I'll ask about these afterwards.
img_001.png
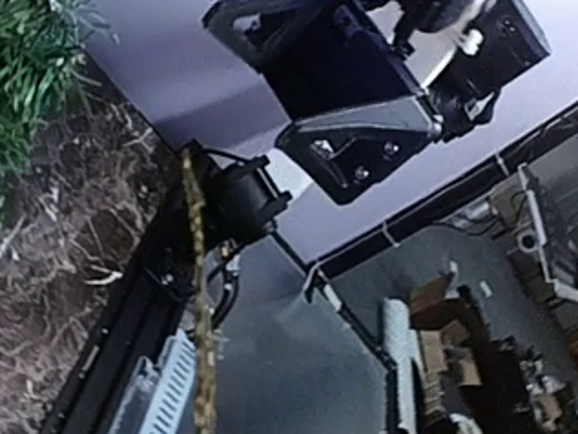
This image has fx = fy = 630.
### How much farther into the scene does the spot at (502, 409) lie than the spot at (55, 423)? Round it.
3.0 meters

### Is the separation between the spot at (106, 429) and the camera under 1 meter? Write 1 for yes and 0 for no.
1

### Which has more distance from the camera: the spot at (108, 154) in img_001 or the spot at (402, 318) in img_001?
The spot at (402, 318) in img_001

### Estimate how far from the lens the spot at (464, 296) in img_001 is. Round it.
3.8 meters

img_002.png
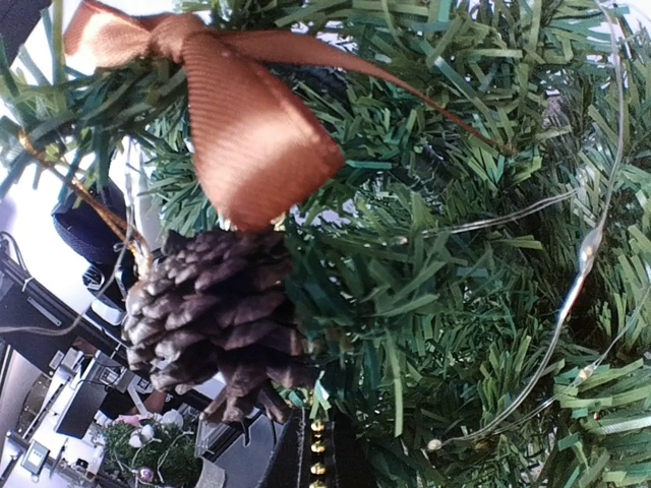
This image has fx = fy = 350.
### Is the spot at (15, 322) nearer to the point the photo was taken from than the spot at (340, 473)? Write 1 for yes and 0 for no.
0

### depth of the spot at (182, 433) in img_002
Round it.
0.6 meters

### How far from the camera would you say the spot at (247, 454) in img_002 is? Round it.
0.7 meters

